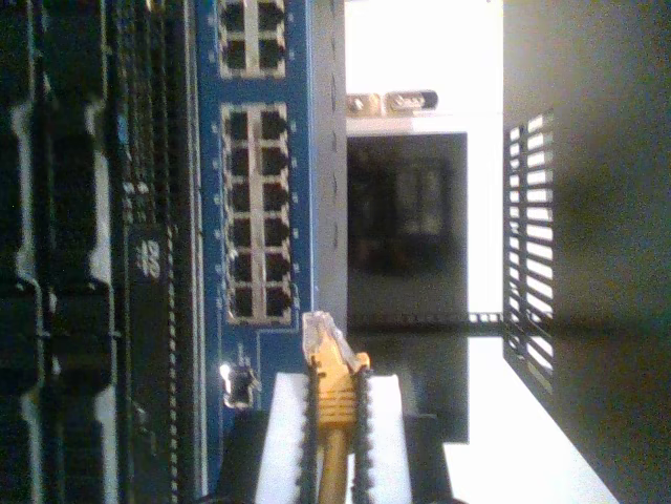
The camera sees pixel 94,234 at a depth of 24.7 centimeters.
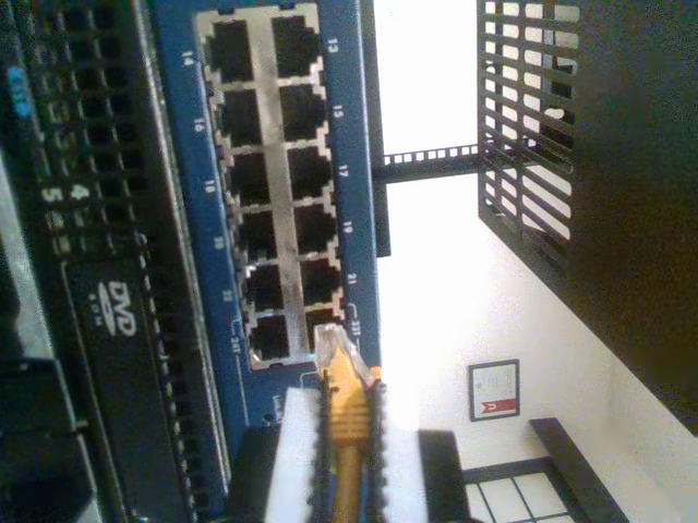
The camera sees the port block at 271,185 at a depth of 15.9 centimeters.
